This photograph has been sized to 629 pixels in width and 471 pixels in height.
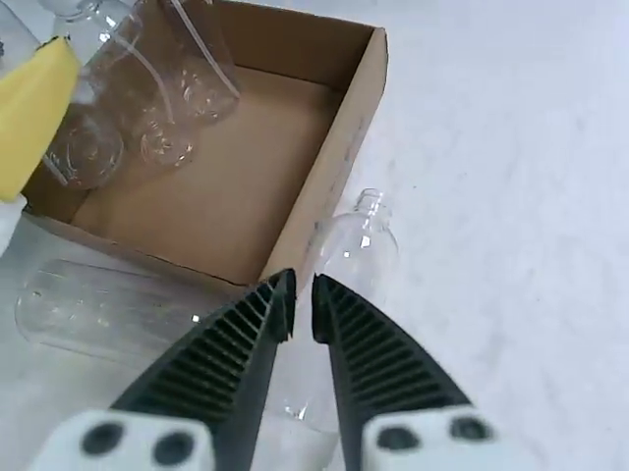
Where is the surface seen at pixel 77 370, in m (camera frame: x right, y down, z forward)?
(-0.123, 0.067, 0.222)

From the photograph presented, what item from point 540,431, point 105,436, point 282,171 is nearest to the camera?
point 105,436

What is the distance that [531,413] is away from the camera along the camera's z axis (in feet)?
0.634

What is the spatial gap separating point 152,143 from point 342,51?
12.9 centimetres

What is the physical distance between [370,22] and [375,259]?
18.4cm

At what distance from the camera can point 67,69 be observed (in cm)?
16.3

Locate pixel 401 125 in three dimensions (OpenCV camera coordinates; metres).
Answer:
(0.047, -0.068, 0.270)

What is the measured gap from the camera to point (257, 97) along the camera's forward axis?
28.5cm

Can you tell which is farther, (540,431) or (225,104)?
(225,104)

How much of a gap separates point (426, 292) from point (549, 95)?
0.494ft

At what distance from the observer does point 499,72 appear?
28.0 centimetres

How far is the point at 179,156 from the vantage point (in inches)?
10.72

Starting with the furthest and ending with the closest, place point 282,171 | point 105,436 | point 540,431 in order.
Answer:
point 282,171 > point 540,431 > point 105,436

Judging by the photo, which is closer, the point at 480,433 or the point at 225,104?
the point at 480,433

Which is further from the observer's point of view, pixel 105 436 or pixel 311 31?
pixel 311 31

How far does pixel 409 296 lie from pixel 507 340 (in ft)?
0.161

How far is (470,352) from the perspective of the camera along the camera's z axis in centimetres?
20.8

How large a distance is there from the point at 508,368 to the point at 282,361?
0.105m

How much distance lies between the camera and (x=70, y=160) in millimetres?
241

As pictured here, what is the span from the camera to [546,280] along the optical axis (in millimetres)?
220

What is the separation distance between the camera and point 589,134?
0.843 ft

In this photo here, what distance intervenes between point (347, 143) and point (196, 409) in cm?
16.2

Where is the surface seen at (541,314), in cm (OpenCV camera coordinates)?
(10.3, 3.8, 21.3)
